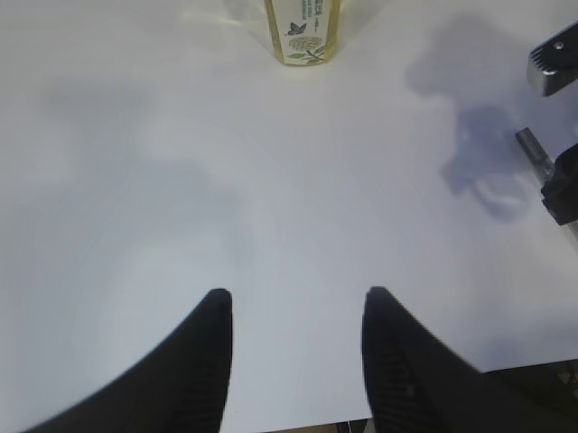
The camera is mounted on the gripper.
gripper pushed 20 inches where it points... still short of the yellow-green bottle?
no
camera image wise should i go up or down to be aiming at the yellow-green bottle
up
